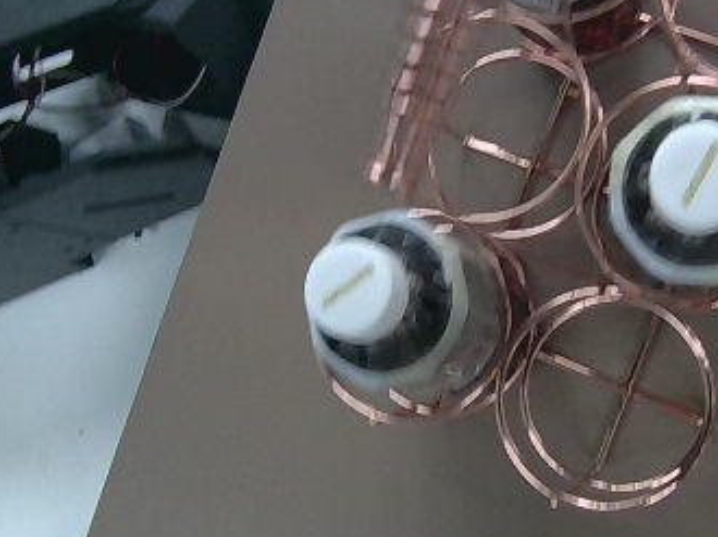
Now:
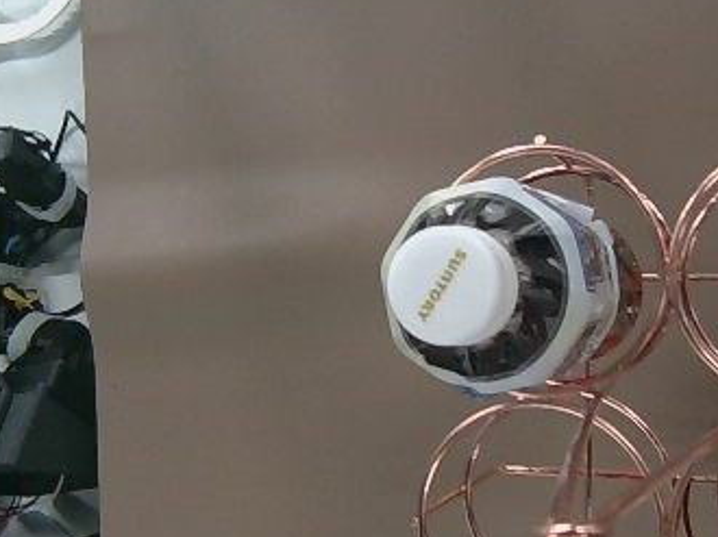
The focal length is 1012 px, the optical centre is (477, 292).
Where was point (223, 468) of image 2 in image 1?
[384, 123]
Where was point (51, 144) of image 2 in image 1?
out of view
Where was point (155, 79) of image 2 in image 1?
out of view
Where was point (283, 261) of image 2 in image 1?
out of view
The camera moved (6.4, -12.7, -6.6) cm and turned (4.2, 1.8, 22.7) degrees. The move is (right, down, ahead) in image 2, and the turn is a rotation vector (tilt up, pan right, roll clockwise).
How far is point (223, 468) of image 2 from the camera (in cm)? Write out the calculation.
In image 1: (384, 123)
Lens distortion: small
Without the rotation = (384, 123) rotated by (-4.2, -1.8, -22.7) degrees = (310, 251)
Parallax in y = 251 - 468 = -217 px
Pixels from centre = 251 - 292 = -41 px
Depth = (focal length * move down - pixels from centre * move ahead) / parallax = (1012 * (-12.7) - (-41) * (-6.6)) / (-217) = (-12852.4 - 270.6) / (-217) = -13123 / (-217) = 60.5 cm
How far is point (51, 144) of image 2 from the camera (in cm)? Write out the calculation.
In image 1: out of view, so can't triangulate
Depth ≈ 73.1 cm
